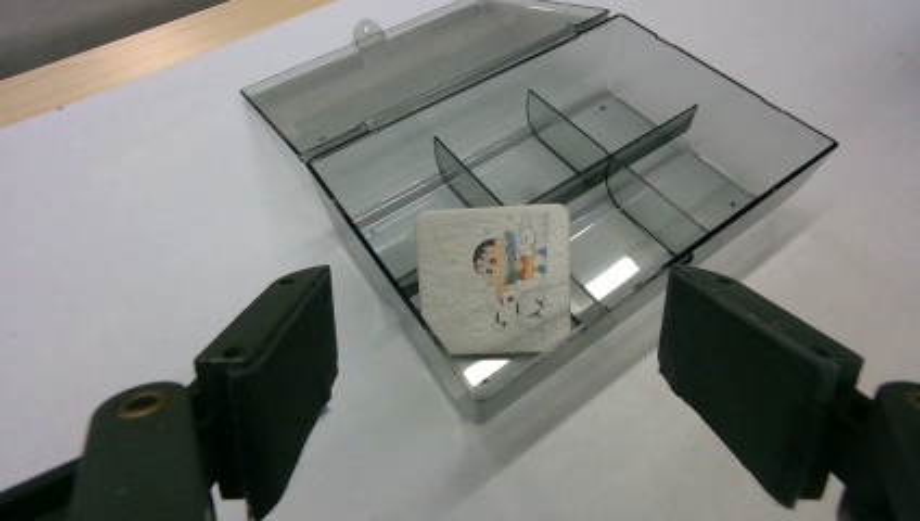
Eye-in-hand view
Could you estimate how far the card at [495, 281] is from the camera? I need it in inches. approx. 7.1 inches
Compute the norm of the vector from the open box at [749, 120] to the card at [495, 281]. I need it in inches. approx. 5.8 inches
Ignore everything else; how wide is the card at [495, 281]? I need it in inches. approx. 2.3 inches
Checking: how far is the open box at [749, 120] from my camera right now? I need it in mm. approx. 218 millimetres
